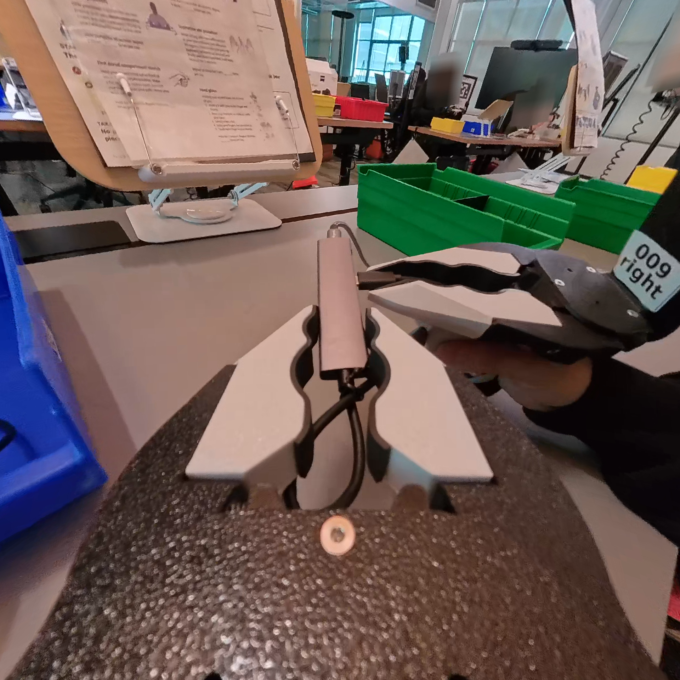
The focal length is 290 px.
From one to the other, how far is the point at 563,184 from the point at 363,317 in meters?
0.652

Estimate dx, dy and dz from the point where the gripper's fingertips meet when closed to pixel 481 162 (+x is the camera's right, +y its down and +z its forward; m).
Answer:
(1.829, -2.275, 3.525)

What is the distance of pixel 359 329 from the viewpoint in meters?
0.132

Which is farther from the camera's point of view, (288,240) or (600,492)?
(288,240)

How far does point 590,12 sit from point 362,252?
1.271 metres

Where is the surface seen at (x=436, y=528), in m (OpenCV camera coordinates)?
(0.017, 0.034, 0.051)

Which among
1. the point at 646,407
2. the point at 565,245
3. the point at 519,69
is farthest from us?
the point at 519,69

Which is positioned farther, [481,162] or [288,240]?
[481,162]

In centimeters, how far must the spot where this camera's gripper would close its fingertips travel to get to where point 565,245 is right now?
69.9

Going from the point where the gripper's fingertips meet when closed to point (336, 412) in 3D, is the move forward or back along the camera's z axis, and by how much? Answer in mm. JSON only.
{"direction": "back", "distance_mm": 39}

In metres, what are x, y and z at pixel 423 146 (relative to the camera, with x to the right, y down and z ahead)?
(0.925, -2.141, 3.151)

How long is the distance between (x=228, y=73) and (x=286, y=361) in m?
0.459

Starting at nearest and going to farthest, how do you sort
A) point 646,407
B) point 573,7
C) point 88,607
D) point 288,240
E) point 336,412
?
point 88,607 → point 336,412 → point 646,407 → point 288,240 → point 573,7

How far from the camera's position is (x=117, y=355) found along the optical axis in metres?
0.251

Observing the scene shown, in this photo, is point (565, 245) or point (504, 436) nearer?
point (504, 436)

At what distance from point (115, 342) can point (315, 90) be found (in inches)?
101.01

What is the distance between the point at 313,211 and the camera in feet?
1.943

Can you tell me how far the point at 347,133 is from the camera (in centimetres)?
194.7

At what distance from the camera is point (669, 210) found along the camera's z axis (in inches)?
5.72

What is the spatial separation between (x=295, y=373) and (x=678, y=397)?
0.828ft

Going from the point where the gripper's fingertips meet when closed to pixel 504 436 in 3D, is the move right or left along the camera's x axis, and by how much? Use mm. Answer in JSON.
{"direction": "right", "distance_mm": 42}

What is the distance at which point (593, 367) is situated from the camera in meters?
0.188

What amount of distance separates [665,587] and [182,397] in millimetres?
332

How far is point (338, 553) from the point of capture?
0.159 feet

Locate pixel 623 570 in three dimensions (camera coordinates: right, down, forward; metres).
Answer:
(0.167, 0.136, 0.169)

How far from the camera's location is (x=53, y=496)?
0.446 ft

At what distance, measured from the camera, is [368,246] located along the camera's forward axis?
0.490m
